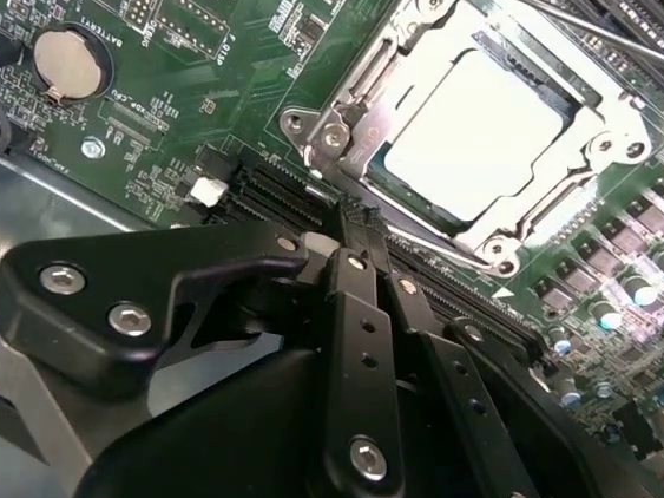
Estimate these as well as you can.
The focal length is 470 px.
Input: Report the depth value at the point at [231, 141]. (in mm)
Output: Roughly 154 mm from the viewpoint.
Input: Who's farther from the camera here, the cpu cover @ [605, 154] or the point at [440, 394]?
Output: The cpu cover @ [605, 154] is deeper.
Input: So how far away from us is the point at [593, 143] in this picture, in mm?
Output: Looks like 144 mm.
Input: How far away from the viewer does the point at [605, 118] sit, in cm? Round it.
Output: Somewhere near 14 cm.
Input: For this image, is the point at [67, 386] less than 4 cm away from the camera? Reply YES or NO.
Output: NO.
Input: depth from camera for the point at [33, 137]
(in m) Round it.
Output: The depth is 0.15 m.
